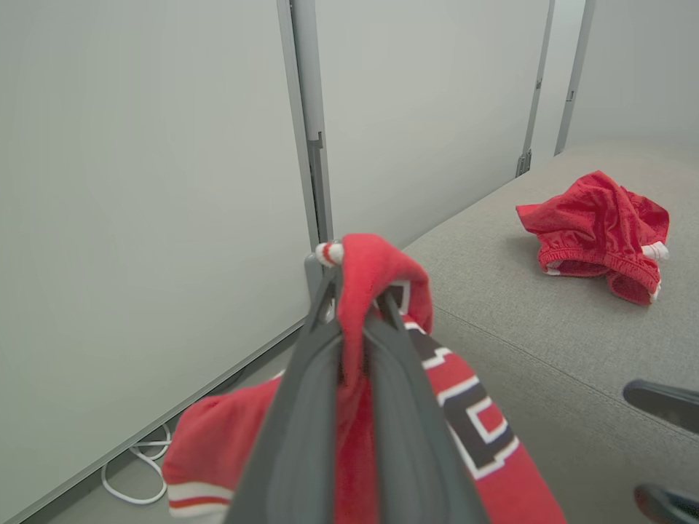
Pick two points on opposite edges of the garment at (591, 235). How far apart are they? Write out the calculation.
True span ≈ 13.1 cm
Endpoints: (578, 276), (611, 179)
Apparent span = sqrt((611 - 578)^2 + (276 - 179)^2) = 102 px
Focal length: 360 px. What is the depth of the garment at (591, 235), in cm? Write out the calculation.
Distance = focal length * true span / apparent span = 360 * 13.1 / 102 = 46.2 cm
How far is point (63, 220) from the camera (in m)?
0.46
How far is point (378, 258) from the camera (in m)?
0.10
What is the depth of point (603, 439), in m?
0.36
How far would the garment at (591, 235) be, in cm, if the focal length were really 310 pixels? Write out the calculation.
Distance = focal length * true span / apparent span = 310 * 13.1 / 102 = 39.8 cm
